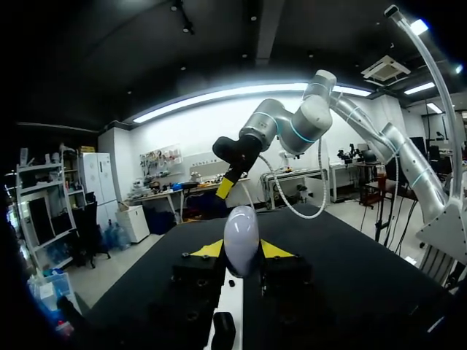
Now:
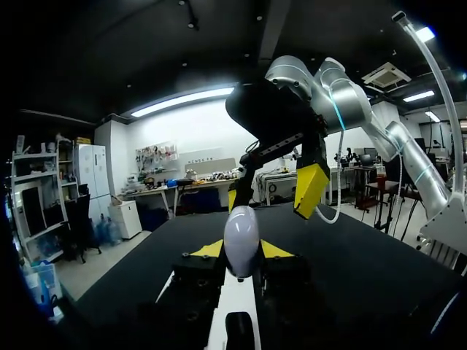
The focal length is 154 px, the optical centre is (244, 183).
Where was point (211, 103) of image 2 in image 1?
[213, 106]
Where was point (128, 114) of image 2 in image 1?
[130, 120]
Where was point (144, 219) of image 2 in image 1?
[152, 223]
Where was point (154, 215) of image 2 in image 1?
[161, 218]
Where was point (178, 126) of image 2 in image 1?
[180, 130]
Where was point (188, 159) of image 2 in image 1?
[192, 162]
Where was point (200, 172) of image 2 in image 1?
[204, 174]
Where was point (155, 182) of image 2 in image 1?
[161, 186]
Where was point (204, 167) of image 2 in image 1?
[209, 169]
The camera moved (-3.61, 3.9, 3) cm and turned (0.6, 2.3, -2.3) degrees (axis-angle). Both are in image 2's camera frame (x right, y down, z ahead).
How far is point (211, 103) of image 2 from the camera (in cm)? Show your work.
Same point in image 1: (213, 106)
Lens distortion: too large to triangulate
Estimated depth ~ 299.0 cm
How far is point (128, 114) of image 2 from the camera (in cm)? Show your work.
Same point in image 1: (130, 120)
Lens distortion: too large to triangulate
Estimated depth ~ 260.4 cm
